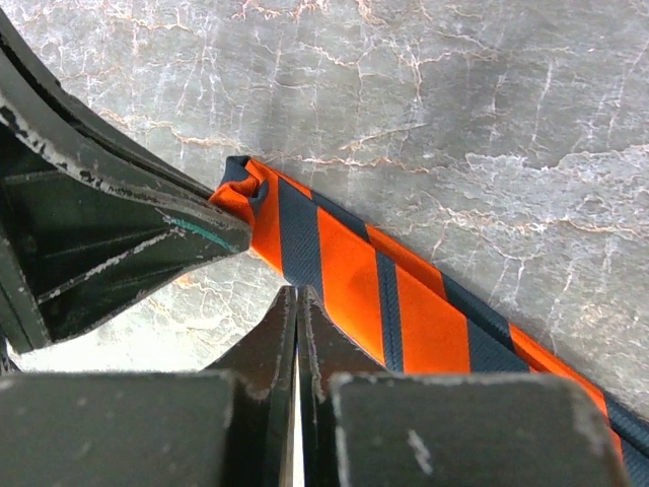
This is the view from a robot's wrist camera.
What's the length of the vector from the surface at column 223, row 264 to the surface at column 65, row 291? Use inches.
approximately 3 in

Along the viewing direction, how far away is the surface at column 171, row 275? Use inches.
approximately 6 in

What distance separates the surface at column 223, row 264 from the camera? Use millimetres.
approximately 215 mm

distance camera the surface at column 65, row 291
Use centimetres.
approximately 13 cm

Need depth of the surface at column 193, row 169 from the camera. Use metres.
approximately 0.22 m

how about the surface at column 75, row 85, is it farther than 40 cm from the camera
no

